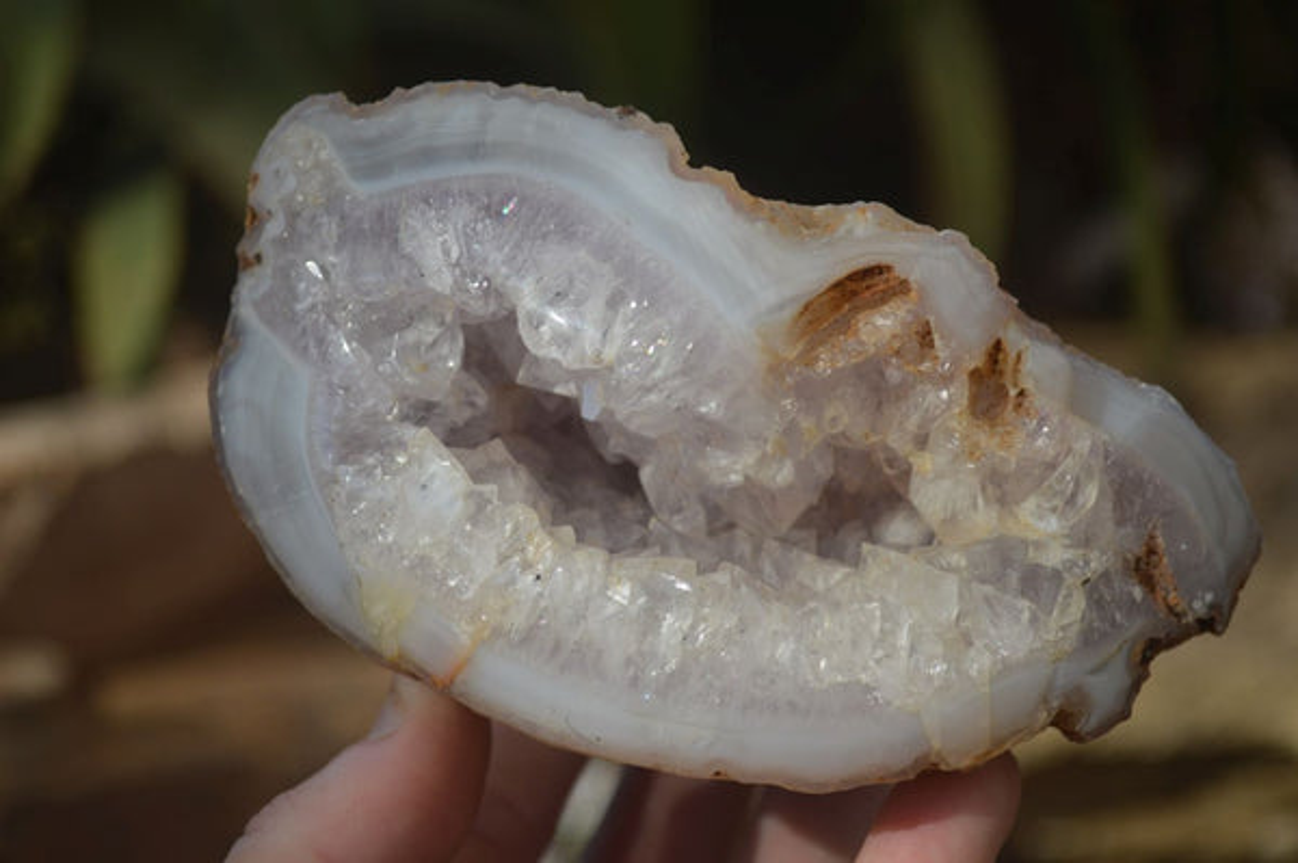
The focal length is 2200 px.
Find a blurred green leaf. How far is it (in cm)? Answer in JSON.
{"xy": [126, 275], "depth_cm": 64.2}
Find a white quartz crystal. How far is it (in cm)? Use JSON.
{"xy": [691, 448], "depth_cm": 28.4}
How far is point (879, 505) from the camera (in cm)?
29.6
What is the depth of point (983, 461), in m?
0.278
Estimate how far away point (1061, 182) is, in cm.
90.5
